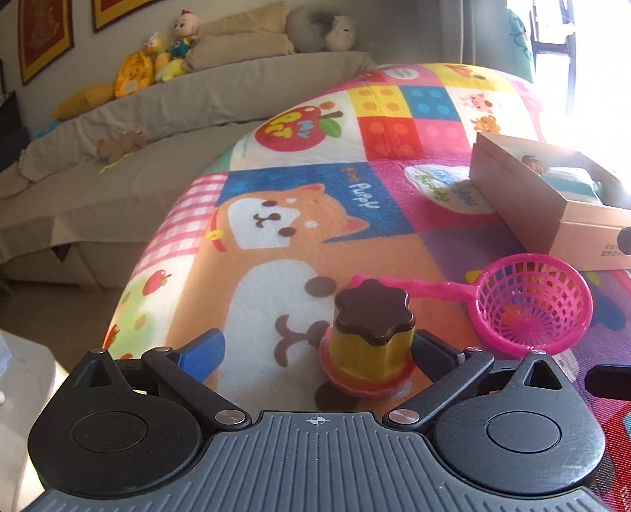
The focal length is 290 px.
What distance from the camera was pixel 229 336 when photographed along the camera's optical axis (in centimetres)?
17.6

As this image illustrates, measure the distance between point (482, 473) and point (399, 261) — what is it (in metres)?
0.197

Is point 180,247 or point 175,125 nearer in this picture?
point 180,247

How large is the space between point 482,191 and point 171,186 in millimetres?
685

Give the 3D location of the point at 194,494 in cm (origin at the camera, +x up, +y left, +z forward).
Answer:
(-4.1, 2.1, 3.6)

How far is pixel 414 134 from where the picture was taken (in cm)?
43.4

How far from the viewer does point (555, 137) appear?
453 millimetres

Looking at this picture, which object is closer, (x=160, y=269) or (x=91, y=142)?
(x=160, y=269)

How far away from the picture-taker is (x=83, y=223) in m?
0.743

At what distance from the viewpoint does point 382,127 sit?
0.435 metres

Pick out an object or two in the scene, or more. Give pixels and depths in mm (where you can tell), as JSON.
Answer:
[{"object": "toy pudding", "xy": [373, 335], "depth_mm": 112}, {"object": "pink toy strainer", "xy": [534, 307]}]

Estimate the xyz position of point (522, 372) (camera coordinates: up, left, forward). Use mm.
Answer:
(-35, -64, 70)

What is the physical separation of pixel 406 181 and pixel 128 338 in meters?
0.341

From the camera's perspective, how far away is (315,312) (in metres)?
0.191

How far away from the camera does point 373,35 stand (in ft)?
3.446

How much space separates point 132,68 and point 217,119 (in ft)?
2.320

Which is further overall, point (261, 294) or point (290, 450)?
point (261, 294)

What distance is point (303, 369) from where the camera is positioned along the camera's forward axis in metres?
0.157
